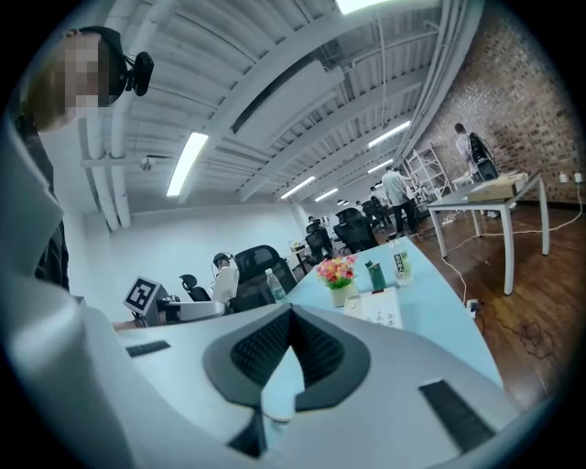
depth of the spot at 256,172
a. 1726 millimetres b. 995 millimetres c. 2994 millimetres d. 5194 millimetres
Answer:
c.
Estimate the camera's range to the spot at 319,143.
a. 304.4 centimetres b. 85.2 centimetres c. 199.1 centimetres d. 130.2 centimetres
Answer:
a.
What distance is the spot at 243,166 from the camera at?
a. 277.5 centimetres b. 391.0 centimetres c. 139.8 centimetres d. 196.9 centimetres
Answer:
a.
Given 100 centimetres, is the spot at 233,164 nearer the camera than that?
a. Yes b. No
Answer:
b.
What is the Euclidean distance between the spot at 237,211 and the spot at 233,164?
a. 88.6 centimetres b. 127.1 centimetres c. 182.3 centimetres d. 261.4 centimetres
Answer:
b.
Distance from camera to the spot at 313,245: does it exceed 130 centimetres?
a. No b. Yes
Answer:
b.
